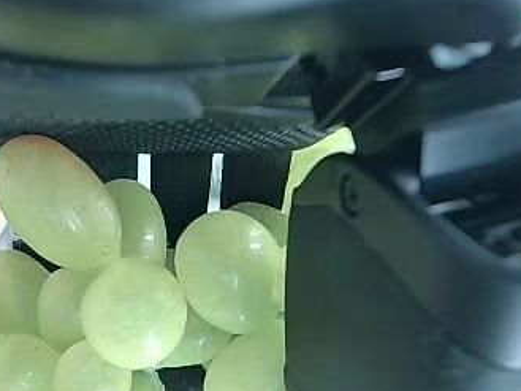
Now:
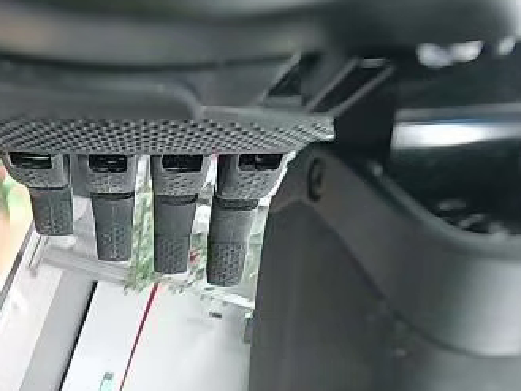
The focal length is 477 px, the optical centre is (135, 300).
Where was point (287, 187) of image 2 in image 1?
on the gripper
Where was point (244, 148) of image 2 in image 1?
on the gripper
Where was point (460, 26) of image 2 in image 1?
on the gripper
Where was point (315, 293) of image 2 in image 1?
on the gripper
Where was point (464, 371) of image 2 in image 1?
on the gripper
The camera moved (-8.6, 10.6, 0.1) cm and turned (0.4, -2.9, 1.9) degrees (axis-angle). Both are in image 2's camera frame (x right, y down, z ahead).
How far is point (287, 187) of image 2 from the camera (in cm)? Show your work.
Match in image 1: it moves with the camera, so can't triangulate
Depth by eye: about 7.3 cm
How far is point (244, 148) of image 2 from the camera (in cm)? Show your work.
Match in image 1: it moves with the camera, so can't triangulate
Depth by eye: about 8.7 cm
